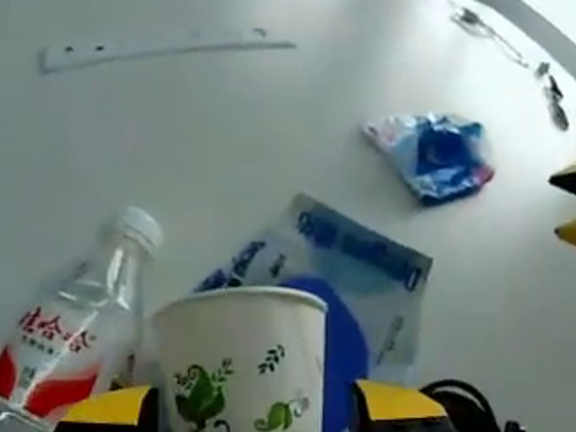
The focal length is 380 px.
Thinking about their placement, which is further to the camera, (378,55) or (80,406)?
(378,55)

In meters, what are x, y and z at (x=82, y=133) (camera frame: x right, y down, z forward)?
(-0.156, -0.066, 0.254)

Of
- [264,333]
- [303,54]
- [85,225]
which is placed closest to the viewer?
[264,333]

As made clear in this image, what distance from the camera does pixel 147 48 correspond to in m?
0.350

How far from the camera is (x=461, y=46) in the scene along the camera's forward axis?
2.297 feet

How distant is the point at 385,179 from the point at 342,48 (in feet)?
0.810

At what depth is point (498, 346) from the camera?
0.814 ft

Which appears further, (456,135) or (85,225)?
(456,135)

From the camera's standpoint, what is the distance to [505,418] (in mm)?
211

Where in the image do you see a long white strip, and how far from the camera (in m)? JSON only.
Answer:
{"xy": [165, 45], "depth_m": 0.361}

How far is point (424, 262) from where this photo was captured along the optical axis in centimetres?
23.4

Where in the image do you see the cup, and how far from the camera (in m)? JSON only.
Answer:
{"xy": [240, 397], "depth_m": 0.114}

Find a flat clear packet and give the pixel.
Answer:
(339, 280)

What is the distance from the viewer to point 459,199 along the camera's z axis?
1.114ft

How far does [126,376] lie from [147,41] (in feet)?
1.156

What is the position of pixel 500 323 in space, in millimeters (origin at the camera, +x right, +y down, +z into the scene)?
(176, 84, 263)

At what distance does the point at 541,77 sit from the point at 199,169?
112.2 cm

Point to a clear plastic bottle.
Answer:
(64, 346)

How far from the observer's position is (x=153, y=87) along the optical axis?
31.0 cm

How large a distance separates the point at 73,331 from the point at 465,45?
0.894m

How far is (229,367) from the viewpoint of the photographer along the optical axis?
11.8cm
